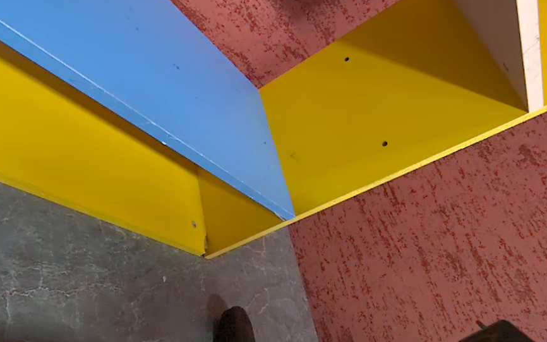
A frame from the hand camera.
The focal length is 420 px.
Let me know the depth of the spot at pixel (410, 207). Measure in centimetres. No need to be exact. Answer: 94
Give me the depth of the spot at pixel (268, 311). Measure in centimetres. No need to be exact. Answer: 72
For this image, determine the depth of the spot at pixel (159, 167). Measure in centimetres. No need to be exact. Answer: 57
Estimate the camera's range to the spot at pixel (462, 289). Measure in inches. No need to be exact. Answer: 34
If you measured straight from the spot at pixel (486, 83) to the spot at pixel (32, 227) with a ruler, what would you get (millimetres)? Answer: 479
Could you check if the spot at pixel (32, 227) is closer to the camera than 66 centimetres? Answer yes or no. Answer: yes
